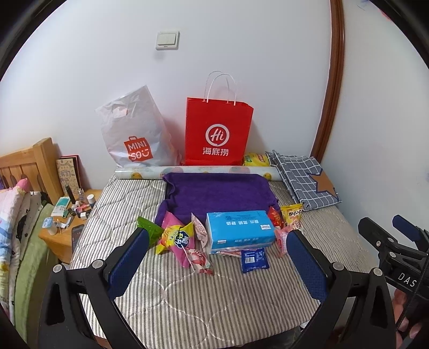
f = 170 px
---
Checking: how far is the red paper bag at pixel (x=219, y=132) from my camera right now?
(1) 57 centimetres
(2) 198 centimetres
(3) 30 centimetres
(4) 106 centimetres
1
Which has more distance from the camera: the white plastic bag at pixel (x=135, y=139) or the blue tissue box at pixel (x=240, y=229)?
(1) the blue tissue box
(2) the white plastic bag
2
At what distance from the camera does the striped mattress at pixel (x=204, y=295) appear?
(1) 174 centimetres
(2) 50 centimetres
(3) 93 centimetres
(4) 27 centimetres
4
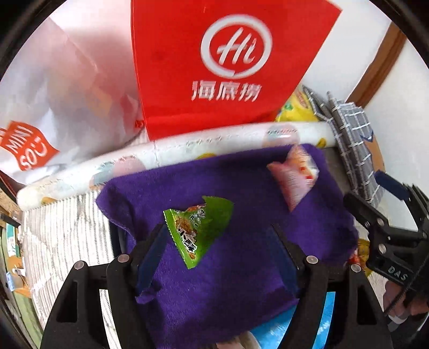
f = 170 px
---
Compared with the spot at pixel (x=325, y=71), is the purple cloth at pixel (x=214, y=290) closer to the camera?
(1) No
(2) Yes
2
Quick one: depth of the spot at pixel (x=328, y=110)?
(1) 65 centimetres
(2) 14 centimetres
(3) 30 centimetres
3
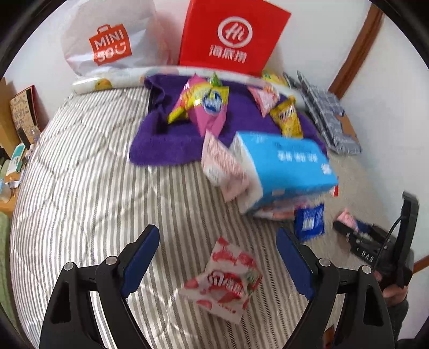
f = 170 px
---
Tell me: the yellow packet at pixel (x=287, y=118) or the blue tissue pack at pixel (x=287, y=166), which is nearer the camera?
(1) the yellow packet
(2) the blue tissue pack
2
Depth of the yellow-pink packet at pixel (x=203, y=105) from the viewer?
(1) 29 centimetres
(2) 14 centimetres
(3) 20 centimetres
3
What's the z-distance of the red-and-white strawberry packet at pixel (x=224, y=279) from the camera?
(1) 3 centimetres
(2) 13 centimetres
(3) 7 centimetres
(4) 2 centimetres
2
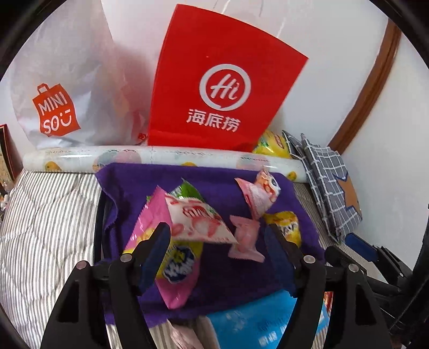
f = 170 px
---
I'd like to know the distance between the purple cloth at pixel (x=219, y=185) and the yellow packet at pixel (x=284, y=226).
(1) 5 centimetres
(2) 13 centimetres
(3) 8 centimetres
2
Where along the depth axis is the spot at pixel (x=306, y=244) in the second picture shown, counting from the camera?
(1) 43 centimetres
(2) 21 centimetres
2
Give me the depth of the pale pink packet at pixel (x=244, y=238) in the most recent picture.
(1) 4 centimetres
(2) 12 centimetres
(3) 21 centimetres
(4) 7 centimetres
3
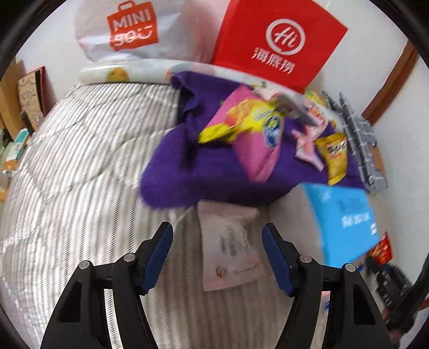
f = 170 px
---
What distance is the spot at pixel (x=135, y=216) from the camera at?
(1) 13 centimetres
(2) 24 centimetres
1
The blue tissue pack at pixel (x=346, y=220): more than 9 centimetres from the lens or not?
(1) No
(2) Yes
2
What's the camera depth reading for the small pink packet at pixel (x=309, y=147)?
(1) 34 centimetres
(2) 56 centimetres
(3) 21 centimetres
3
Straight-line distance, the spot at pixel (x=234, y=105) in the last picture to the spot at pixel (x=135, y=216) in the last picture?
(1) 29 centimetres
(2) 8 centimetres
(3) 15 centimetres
3
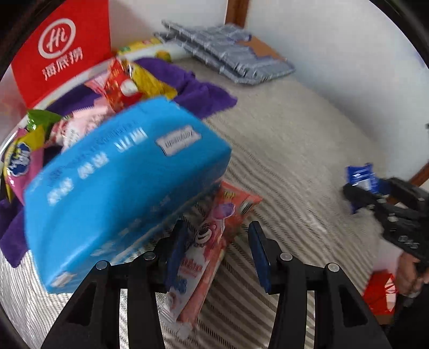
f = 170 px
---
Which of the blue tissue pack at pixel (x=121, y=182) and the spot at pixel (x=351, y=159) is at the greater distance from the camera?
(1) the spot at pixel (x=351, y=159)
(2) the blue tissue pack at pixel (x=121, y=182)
1
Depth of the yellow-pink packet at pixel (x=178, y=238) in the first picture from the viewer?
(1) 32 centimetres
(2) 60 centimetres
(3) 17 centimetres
1
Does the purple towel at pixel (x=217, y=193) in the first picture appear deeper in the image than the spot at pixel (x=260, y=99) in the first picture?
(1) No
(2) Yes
1
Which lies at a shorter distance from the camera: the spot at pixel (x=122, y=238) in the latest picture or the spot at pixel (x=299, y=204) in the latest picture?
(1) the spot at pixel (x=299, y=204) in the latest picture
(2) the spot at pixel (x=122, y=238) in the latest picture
2
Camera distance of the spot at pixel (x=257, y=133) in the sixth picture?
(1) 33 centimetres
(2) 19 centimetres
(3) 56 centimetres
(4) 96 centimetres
2
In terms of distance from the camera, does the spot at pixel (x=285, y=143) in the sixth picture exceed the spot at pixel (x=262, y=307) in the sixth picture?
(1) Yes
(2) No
1
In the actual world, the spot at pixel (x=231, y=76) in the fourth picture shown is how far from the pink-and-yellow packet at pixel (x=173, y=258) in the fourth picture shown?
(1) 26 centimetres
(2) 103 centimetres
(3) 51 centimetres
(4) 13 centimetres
1
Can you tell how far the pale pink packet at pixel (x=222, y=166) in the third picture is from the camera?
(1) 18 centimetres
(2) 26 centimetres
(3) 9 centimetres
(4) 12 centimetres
1
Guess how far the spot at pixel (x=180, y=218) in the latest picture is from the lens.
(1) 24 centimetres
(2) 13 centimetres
2
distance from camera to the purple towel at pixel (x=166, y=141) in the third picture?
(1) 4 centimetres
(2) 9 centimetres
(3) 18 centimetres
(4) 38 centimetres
3
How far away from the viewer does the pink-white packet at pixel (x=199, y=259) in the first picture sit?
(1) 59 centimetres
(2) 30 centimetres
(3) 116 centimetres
2
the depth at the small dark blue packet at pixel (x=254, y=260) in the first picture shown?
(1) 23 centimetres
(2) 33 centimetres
2
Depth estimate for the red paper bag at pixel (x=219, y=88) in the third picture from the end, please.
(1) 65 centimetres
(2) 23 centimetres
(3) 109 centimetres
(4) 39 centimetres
2
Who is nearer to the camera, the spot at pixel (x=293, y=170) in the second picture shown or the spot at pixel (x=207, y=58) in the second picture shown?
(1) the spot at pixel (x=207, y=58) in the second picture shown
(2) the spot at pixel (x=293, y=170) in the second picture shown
1
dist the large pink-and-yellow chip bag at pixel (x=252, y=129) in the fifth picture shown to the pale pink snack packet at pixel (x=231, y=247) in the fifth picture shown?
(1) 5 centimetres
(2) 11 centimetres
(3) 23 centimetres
2
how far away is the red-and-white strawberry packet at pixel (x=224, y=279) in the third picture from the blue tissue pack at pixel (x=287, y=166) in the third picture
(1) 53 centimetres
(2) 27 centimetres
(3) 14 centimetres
3
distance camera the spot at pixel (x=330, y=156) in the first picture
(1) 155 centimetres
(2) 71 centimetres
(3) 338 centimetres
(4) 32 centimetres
2
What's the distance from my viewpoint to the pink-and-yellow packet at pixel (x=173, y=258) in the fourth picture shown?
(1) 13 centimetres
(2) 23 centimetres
1
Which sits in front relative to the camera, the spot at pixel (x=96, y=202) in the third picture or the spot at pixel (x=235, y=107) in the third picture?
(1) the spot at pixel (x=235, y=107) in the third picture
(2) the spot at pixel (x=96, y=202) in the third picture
2
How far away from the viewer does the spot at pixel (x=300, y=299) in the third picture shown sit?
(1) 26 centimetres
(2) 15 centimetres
2
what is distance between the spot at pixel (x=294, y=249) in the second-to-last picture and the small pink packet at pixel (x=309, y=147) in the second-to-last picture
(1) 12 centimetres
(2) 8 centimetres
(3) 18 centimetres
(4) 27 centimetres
3
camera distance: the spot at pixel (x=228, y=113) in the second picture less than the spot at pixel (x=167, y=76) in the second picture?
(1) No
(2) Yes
1
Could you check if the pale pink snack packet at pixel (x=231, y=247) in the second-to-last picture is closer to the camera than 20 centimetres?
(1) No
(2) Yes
2
